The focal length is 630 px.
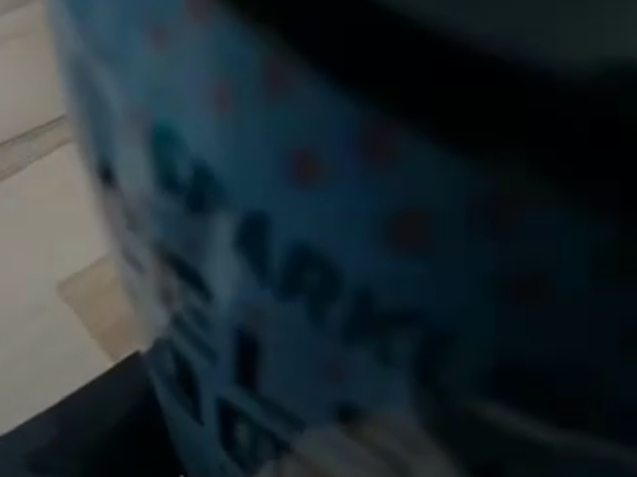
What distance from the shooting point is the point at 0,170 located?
0.195 meters

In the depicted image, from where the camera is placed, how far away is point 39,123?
0.207 meters

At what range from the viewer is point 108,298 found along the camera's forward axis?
17.8 cm

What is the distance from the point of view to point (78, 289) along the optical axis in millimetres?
178

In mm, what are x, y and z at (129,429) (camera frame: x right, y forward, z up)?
(-22, 72, -22)

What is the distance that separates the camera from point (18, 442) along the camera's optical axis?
0.063m

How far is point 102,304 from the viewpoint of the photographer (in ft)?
0.580

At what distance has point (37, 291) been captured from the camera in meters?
0.176

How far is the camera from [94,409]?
0.071m

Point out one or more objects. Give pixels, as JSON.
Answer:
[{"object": "can", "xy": [271, 269]}]

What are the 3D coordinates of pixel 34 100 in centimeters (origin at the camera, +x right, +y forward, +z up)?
(-9.6, 21.2, 4.7)
